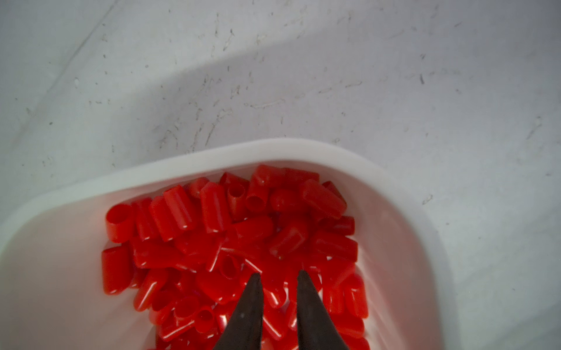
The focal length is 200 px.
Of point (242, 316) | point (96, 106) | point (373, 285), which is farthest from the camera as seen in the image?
point (96, 106)

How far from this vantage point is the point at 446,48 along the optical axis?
10.8cm

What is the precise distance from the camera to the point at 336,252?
10.7cm

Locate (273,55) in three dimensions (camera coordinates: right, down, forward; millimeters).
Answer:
(-2, -64, 116)

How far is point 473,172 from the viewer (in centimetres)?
11.4

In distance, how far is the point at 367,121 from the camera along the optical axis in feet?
0.380

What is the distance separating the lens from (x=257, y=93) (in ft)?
0.391

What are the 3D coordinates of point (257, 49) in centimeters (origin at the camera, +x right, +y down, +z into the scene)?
(-1.2, -6.7, 11.6)

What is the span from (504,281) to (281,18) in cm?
19.9

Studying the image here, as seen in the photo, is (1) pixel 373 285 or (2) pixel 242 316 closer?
(2) pixel 242 316

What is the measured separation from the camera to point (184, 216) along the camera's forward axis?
0.106m

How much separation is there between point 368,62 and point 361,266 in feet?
0.366

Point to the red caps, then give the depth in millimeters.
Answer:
(213, 212), 100 millimeters

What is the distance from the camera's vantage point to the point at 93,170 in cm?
13.5

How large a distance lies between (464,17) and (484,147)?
2.64 inches

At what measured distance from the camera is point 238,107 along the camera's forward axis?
0.121m

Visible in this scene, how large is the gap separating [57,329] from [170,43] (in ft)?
0.485

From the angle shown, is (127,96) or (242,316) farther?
(127,96)
